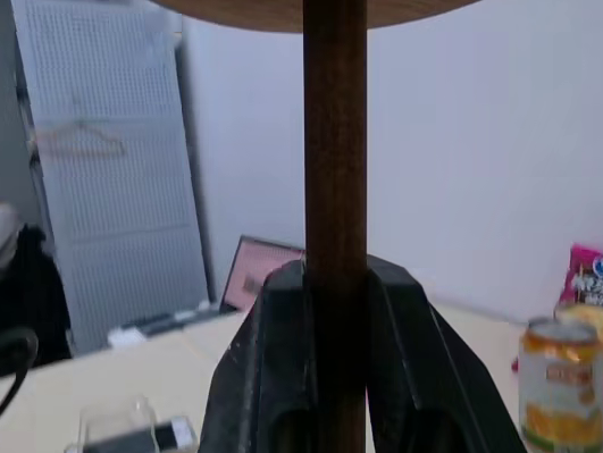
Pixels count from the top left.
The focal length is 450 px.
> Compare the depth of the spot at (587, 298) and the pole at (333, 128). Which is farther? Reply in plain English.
Between the spot at (587, 298) and the pole at (333, 128), the greater distance from the camera belongs to the spot at (587, 298).
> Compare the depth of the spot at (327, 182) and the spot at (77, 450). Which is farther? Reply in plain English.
Between the spot at (327, 182) and the spot at (77, 450), the greater distance from the camera belongs to the spot at (77, 450).
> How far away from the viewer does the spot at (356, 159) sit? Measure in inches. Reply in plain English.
The spot at (356, 159) sits 3.2 in from the camera.
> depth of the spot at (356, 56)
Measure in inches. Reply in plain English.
The spot at (356, 56) has a depth from the camera of 3.1 in.
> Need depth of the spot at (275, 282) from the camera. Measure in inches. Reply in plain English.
In this image, the depth of the spot at (275, 282) is roughly 3.2 in.
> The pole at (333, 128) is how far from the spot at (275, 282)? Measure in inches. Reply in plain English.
Going straight from the spot at (275, 282) to the pole at (333, 128) covers 1.1 in.
